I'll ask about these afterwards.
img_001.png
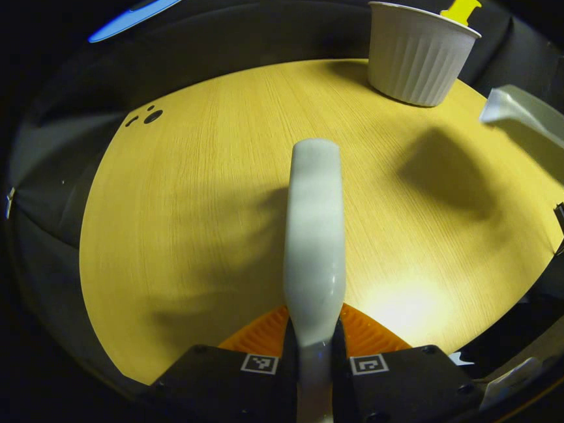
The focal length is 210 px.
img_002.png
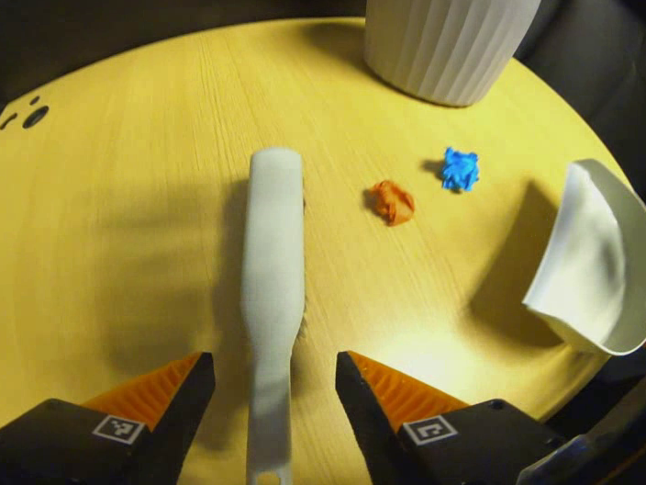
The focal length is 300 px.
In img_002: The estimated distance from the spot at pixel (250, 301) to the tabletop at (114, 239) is 156 mm.
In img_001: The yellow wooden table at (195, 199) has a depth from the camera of 249 mm.
